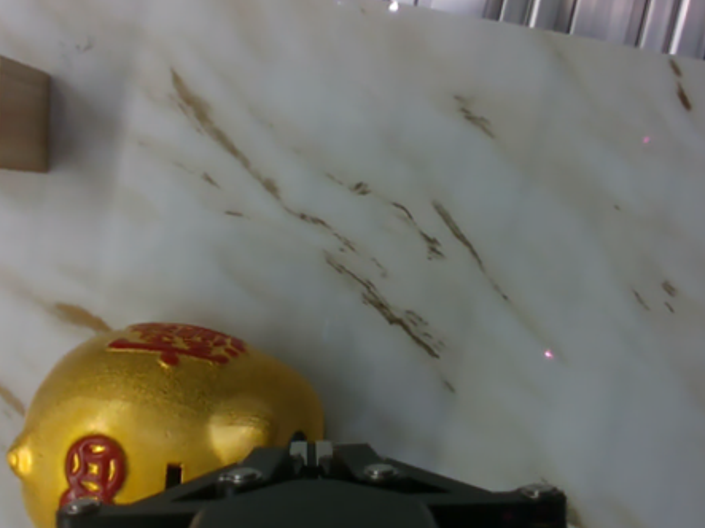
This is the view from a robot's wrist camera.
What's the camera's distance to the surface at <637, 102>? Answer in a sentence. The depth of the surface at <637, 102> is 413 mm.
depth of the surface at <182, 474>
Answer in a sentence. The camera sees the surface at <182, 474> at a depth of 314 mm.
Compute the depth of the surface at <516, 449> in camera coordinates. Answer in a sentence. The surface at <516, 449> appears at a camera distance of 432 mm.
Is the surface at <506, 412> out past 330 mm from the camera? Yes
